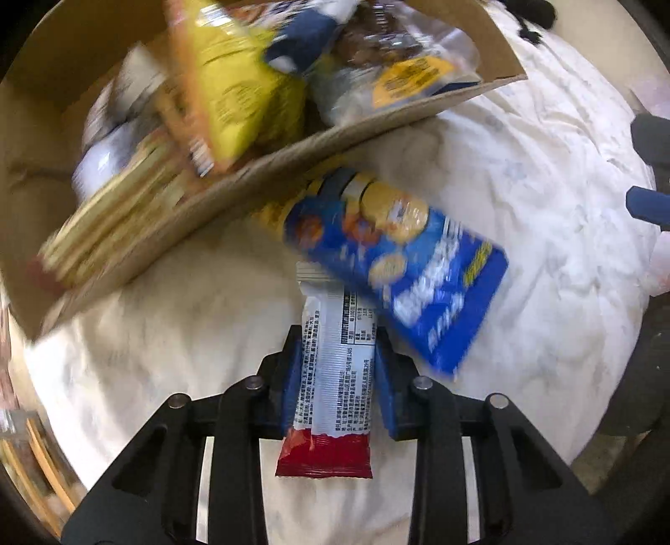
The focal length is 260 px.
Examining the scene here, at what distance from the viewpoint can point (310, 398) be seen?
0.09m

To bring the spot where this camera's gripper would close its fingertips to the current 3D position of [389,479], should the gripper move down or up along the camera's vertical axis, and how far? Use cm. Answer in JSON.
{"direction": "down", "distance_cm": 8.8}

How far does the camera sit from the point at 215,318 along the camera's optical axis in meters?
0.13

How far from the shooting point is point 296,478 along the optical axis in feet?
0.36

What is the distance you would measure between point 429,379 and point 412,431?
0.82 inches

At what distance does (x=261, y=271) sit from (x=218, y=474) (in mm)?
112

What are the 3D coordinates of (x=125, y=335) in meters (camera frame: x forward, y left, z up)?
(0.127, 0.144, -0.046)

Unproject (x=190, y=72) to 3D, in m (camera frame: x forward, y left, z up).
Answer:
(0.065, 0.056, 0.075)

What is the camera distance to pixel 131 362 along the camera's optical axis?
0.12 m

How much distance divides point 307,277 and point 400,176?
3.70 inches

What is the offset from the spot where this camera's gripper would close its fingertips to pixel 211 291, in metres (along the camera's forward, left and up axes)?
(0.007, 0.072, 0.022)

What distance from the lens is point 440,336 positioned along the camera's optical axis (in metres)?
0.09

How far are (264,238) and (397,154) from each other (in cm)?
10.5

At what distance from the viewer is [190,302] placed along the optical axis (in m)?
0.14

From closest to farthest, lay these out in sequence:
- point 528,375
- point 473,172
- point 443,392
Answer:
point 443,392
point 528,375
point 473,172

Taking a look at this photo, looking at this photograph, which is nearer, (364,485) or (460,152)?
(364,485)

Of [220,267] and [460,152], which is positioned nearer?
[220,267]

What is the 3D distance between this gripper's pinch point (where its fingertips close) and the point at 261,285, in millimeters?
50

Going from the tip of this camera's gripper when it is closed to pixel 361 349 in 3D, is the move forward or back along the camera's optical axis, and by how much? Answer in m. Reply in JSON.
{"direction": "back", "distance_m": 0.028}

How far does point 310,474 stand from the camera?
7.7 centimetres

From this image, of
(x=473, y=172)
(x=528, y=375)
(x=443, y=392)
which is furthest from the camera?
(x=473, y=172)

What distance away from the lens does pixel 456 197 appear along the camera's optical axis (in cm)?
15.5

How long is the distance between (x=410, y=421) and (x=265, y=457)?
0.333 feet

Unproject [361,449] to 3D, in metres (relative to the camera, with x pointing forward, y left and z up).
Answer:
(0.083, -0.010, -0.071)

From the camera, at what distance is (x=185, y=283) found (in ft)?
0.45

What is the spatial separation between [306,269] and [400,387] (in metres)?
0.07

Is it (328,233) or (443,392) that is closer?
(443,392)
